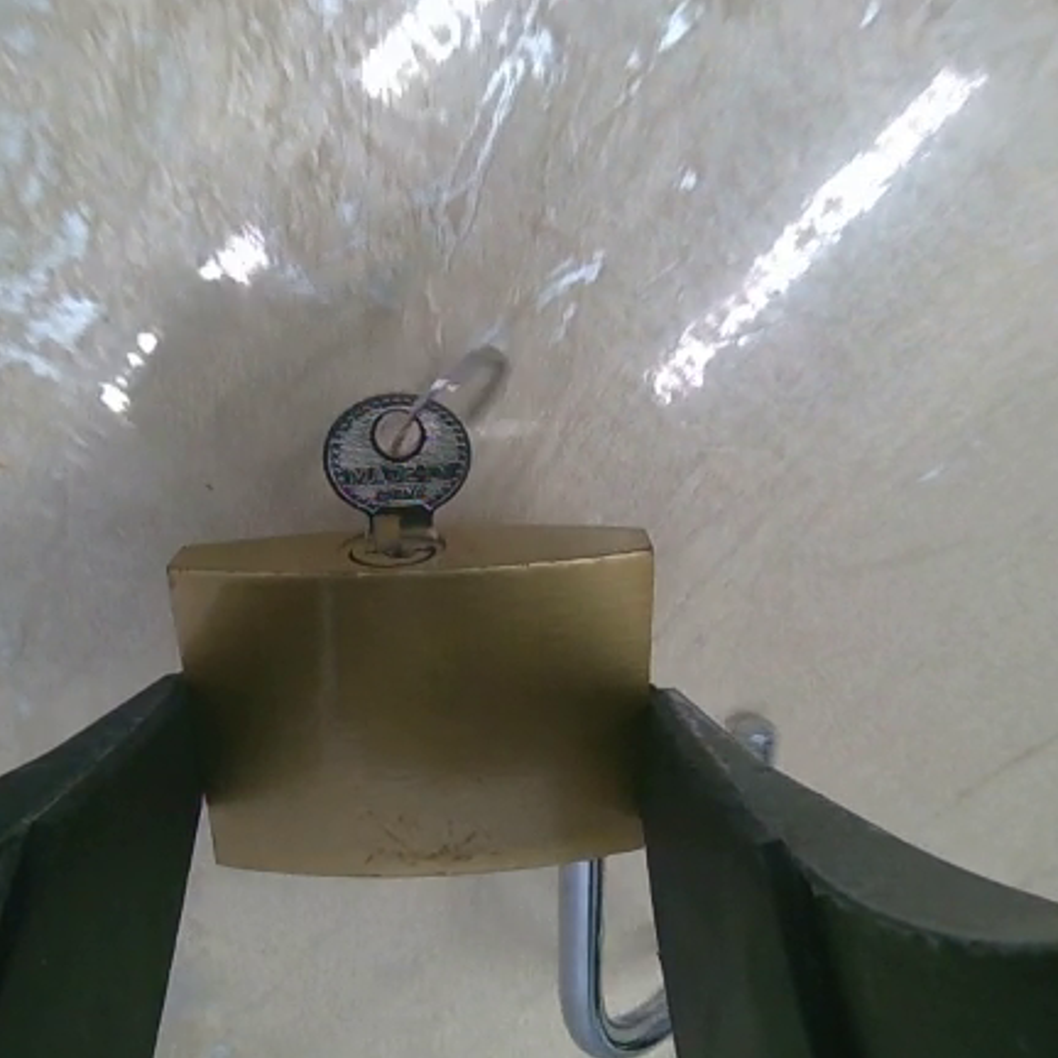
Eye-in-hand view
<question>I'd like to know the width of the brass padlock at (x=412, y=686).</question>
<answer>roughly 6 cm</answer>
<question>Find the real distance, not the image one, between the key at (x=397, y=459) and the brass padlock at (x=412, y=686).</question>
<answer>About 3 cm, straight-line.</answer>
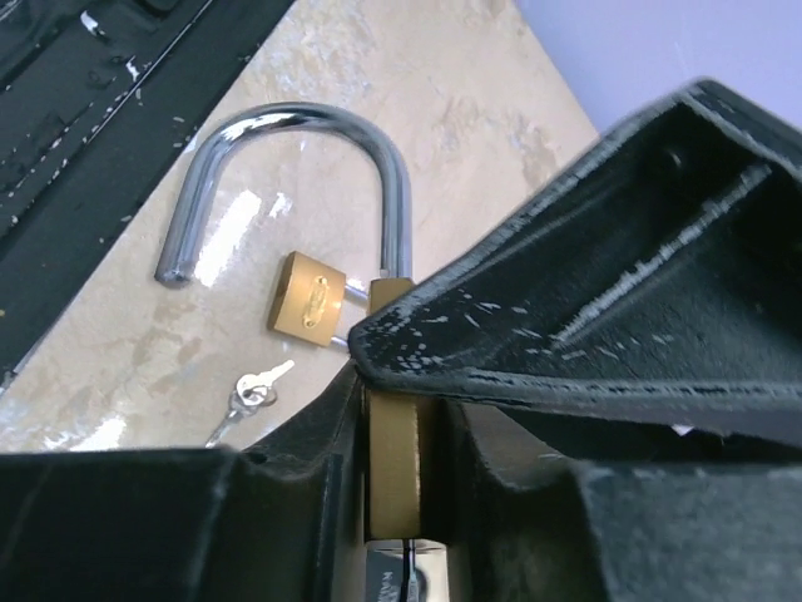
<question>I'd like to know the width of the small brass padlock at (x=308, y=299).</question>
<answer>roughly 5 cm</answer>
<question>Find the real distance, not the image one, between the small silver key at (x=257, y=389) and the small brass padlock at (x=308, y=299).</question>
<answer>About 7 cm, straight-line.</answer>
